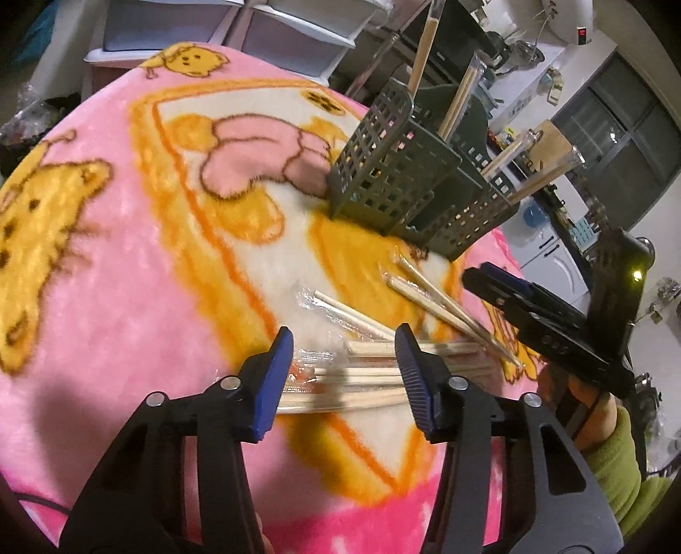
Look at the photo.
> How far from the camera would you say pixel (354, 151) is (m)?
0.215 meters
> Which is farther out, pixel (537, 278) or pixel (309, 133)?
Pixel (537, 278)
> Give me the depth of pixel (169, 289). I need it in m.
0.118 meters
> How far would I have to move to get from pixel (197, 288) to pixel (309, 133) in a straight line (m)?
0.250 meters
> Give the depth of pixel (197, 288) relative to the camera. I need it in m.
0.128 meters
> which one is more distant pixel (515, 253) or pixel (519, 195)
Pixel (515, 253)
> Length of the straight line joining pixel (354, 151) and pixel (515, 253) (m)?
1.679 meters
